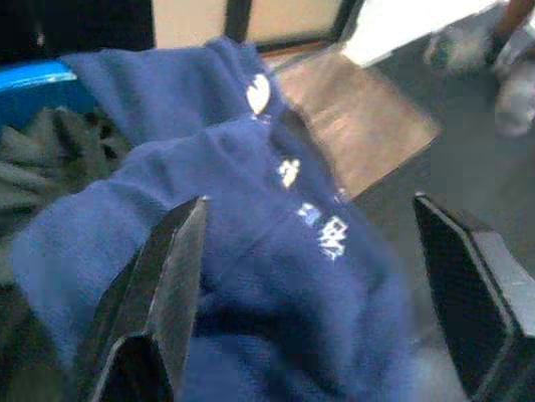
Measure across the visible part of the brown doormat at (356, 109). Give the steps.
True span: about 34.9 cm
Endpoints: (319, 55), (397, 167)
Span in the image = sqrt((397 - 319)^2 + (167 - 55)^2) = 136 px
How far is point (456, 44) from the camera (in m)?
1.10
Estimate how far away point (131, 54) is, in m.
0.25
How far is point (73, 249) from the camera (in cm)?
11.1
